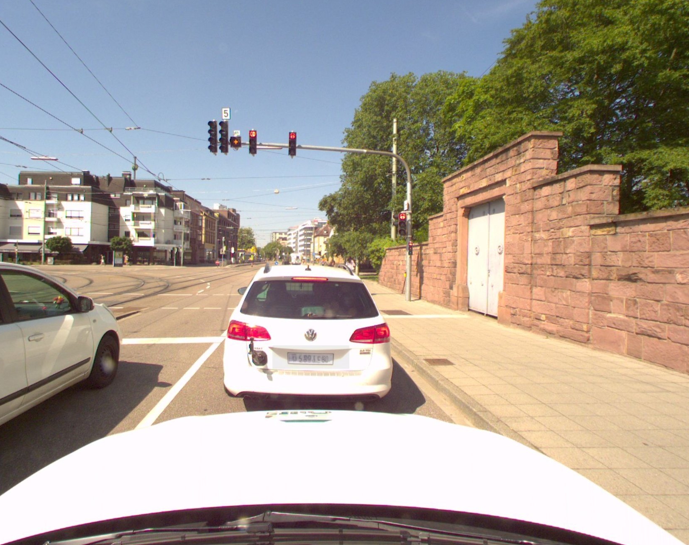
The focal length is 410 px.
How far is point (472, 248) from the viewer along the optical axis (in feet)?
38.6

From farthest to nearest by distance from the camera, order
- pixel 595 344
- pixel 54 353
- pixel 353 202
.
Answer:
pixel 353 202
pixel 595 344
pixel 54 353

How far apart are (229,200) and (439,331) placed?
21.5 metres

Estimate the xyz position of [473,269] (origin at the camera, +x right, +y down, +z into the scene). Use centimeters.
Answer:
(345, -11, 1165)

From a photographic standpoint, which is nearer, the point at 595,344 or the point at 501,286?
the point at 595,344

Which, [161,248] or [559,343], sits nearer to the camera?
[559,343]

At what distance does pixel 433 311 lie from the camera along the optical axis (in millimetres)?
11643

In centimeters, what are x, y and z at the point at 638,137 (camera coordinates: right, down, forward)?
(887, -410, 1355)

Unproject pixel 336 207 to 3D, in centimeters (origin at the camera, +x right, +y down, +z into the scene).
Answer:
(-62, -407, 2568)

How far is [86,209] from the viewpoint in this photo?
59812 millimetres

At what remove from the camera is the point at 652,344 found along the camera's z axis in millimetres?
5902

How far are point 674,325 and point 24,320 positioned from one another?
7.15 metres

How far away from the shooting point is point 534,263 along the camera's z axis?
8.42 meters

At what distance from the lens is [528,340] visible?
7.45 metres

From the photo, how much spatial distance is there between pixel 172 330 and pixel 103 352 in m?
3.50

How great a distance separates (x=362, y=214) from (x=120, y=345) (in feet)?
84.1

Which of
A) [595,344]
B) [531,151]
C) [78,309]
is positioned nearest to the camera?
[78,309]

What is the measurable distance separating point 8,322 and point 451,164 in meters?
23.7

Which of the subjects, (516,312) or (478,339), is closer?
(478,339)

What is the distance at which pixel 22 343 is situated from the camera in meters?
3.05

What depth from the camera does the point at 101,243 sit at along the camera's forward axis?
60864mm

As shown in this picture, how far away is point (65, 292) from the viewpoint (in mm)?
3851

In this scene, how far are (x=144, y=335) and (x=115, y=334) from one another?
3075 millimetres
